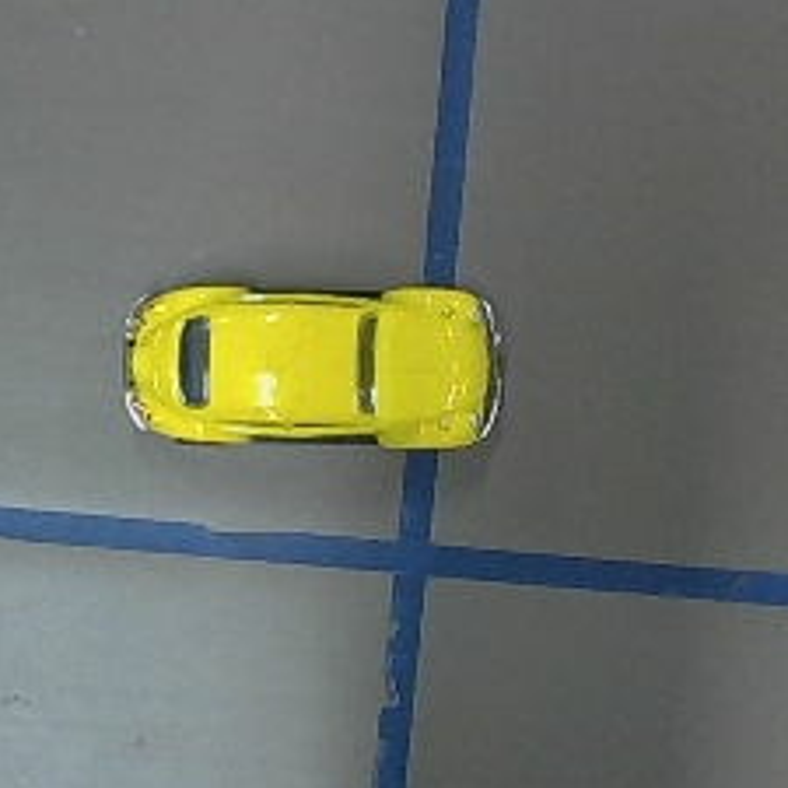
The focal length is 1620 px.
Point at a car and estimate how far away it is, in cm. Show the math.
Position in the image: (232, 365)
Edge pixels: (123, 362), (498, 368)
Size in the image = √((498 - 123)² + (368 - 362)²) = 375 px
True size ≈ 11.1 cm
Depth = focal length × true size / size in the image = 1620 × 11.1 / 375 = 48.0 cm
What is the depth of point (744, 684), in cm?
50.3
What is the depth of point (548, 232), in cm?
49.6
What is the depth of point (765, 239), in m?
0.49
